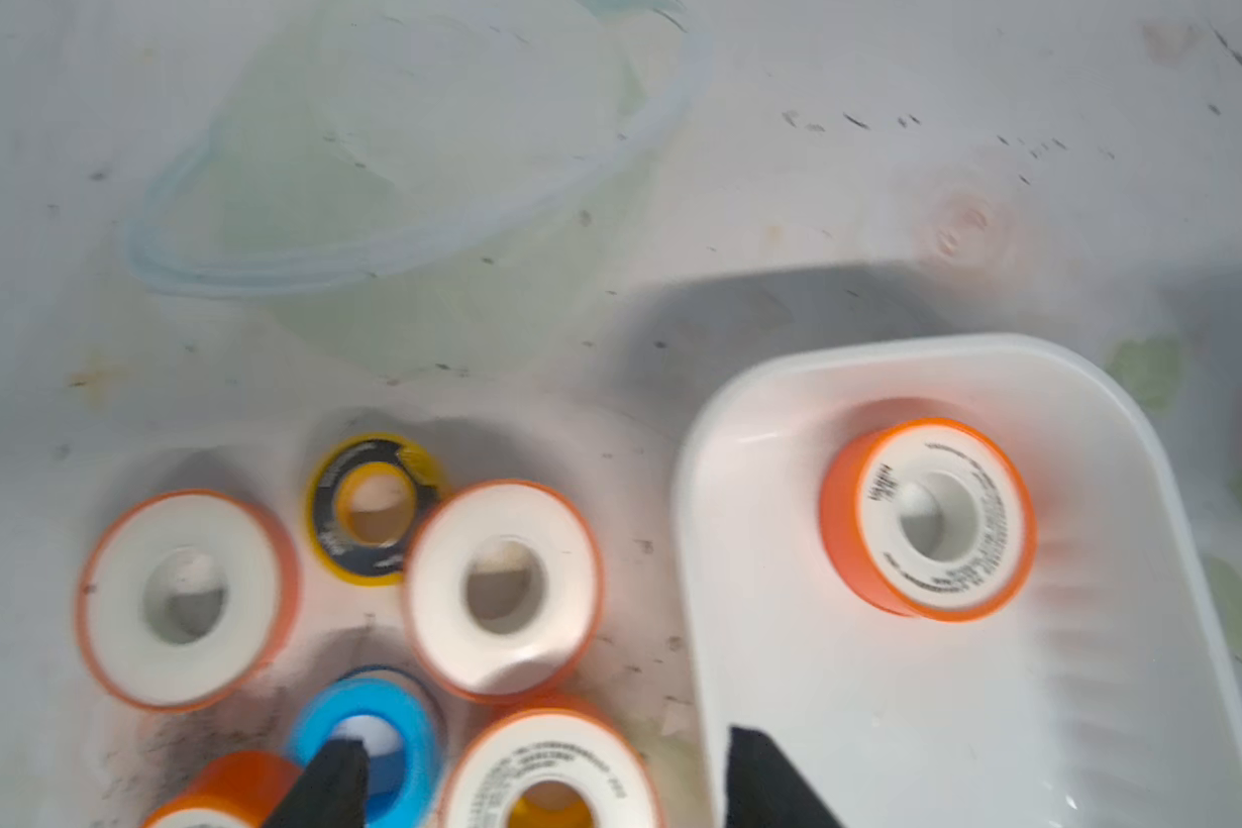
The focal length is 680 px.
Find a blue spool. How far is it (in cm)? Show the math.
Position in the image: (379, 700)
Edge pixels: (330, 686), (427, 814)
Apparent size = √((427 − 330)² + (814 − 686)²) = 161 px
Physical size ≈ 5.3 cm
Distance from the camera = focal length × physical size ÷ apparent size = 680 × 5.3 ÷ 161 = 22.4 cm
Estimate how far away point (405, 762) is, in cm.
23.8
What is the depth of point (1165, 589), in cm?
21.8
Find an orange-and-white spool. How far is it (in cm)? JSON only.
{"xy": [924, 498], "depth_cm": 24.7}
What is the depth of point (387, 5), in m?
0.32
